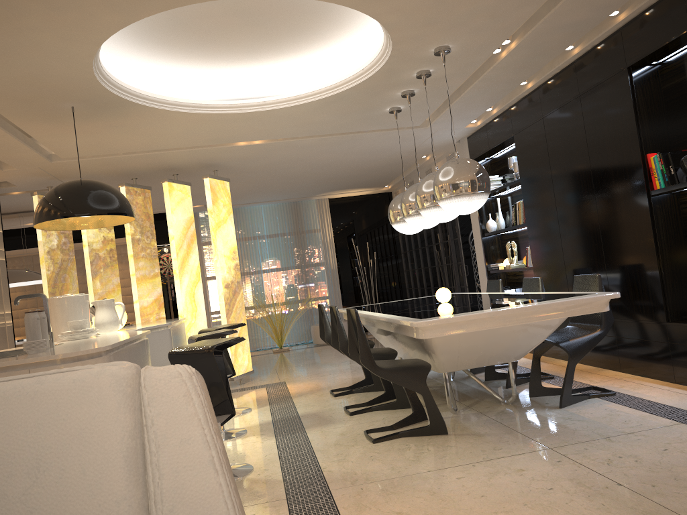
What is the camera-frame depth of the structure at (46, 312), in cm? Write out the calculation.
Edges: (14, 300), (53, 339)
True span across the view ≈ 30.2 cm
Span in pixels = √((53 − 14)² + (339 − 300)²) = 55 px
Focal length ≈ 590 px
Depth = focal length × true span / span in pixels = 590 × 30.2 / 55 = 324.0 cm
